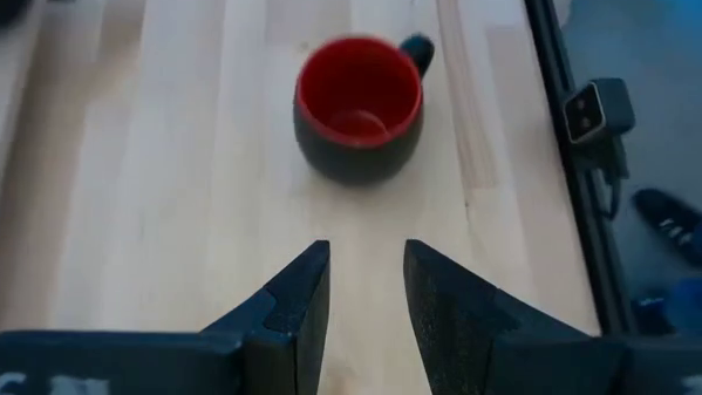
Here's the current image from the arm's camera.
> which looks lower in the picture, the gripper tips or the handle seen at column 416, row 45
The gripper tips.
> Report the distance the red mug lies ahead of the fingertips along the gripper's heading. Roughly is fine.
237 mm.
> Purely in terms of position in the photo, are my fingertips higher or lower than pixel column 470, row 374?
Higher.
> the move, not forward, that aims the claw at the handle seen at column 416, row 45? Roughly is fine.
Right by 58 mm and up by 60 mm.
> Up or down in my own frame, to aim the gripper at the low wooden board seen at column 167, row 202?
Down.
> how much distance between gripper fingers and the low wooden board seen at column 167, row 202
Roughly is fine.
304 mm.
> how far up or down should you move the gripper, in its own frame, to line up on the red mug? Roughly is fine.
Up by 24 mm.
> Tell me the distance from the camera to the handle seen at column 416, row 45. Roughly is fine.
303 mm.
